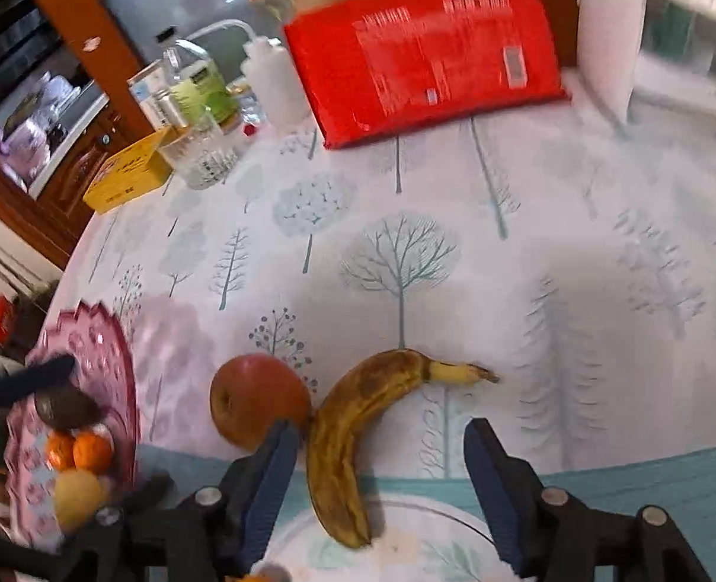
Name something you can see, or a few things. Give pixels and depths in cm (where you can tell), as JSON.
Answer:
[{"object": "banana", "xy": [343, 444], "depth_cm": 20.3}, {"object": "red package", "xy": [427, 59], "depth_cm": 30.2}, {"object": "avocado", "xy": [64, 408]}, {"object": "pink scalloped bowl", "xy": [105, 349], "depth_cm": 29.3}, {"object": "apple", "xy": [256, 399], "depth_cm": 20.6}]

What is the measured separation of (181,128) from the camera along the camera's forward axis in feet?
1.640

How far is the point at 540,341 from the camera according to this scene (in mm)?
228

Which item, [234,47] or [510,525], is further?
[234,47]

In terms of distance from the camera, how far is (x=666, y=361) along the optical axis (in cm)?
19.0

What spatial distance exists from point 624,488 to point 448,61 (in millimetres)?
395

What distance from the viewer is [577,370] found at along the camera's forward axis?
211 millimetres

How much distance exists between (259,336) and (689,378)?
13.61 inches

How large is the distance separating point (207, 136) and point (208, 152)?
2.1 cm

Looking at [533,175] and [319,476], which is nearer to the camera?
[319,476]

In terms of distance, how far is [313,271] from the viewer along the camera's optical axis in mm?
308

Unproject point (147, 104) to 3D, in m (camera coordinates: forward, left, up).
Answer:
(0.486, 0.362, 0.330)

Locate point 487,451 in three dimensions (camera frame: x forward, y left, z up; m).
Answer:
(0.091, -0.037, -0.045)

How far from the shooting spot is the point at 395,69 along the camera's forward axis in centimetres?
30.9

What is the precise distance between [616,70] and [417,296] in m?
0.329

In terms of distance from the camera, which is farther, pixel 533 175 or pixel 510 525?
pixel 533 175

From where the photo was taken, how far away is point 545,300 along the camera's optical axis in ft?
0.792

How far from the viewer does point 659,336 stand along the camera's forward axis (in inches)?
7.89
